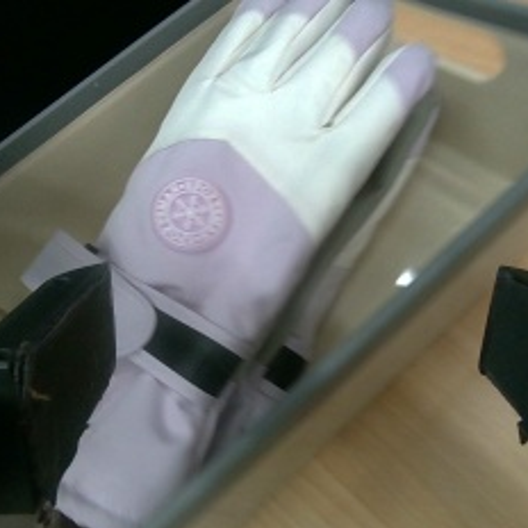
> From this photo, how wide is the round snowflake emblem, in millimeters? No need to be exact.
roughly 29 millimetres
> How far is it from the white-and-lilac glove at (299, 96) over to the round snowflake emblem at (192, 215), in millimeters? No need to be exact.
Around 64 millimetres, point to point.
